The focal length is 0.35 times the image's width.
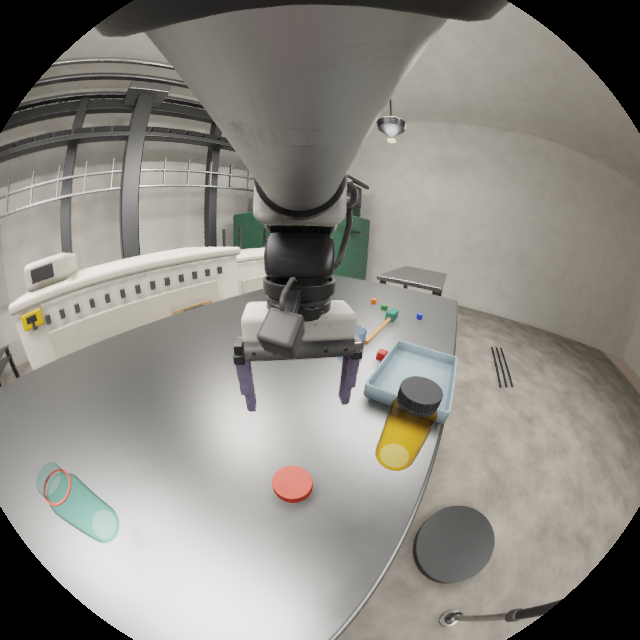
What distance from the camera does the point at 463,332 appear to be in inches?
112.80

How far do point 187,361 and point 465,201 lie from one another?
5119 millimetres

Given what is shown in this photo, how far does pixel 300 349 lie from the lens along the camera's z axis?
216 mm

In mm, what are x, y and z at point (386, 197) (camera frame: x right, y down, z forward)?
(1509, -2779, 4386)

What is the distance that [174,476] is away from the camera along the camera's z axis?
221mm

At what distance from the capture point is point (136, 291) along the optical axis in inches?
30.24

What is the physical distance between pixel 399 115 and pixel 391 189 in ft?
6.193

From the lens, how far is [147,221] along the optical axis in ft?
8.889

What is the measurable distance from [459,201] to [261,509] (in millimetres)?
5188

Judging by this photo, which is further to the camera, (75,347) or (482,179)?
(482,179)

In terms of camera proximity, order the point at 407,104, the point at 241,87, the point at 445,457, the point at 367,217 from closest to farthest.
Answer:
the point at 241,87 < the point at 445,457 < the point at 407,104 < the point at 367,217

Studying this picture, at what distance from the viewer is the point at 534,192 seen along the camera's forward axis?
7.997ft

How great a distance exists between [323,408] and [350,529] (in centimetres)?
23.4

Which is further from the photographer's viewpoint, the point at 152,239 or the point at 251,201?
the point at 251,201

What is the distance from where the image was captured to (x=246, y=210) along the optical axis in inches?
172.87

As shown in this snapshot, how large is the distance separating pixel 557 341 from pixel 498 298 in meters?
1.641

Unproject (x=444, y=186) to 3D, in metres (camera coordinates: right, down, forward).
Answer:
(2.609, -2.797, 3.582)

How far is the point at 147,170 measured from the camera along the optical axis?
1788mm

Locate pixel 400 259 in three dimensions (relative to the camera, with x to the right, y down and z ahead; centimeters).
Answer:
(181.8, -136.6, 469.2)

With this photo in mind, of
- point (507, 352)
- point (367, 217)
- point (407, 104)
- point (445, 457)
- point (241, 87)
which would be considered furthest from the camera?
point (367, 217)

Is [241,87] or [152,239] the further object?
[152,239]

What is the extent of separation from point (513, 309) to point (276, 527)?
5.313m

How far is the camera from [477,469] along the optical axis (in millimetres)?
917
